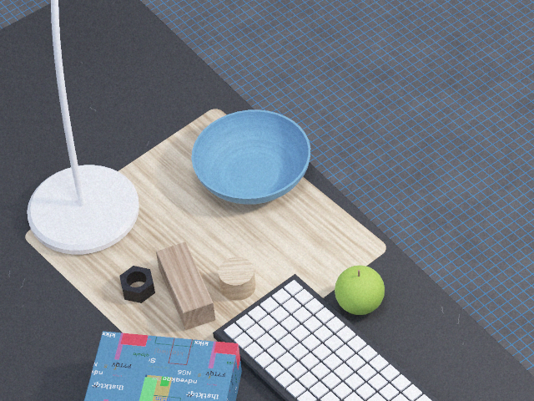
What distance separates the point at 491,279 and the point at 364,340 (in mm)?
935

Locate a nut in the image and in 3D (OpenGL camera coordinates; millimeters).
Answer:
(133, 277), at (-163, -95, -2229)

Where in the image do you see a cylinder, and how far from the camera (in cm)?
(237, 278), 219.1 cm

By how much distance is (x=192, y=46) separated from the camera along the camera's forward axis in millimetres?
3444

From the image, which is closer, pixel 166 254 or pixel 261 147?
pixel 166 254

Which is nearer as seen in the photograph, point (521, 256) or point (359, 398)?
point (359, 398)

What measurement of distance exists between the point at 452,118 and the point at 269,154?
38.91 inches

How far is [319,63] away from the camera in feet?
11.134

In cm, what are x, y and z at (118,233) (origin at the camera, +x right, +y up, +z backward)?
(-18.5, -4.1, -226.9)

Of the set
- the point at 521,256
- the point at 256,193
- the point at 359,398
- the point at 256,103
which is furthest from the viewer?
the point at 256,103

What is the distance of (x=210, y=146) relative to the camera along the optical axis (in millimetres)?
2346

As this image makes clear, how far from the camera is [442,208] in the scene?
314.4 cm

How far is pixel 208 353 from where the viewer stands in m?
2.089

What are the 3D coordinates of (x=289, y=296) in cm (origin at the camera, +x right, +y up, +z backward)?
(2.8, -11.6, -218.6)

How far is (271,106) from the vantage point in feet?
10.921

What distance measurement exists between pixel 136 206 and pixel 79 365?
24.0 cm

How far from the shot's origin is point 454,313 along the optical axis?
2.174m

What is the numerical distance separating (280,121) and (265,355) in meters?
0.358

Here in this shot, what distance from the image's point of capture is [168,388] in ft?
6.760
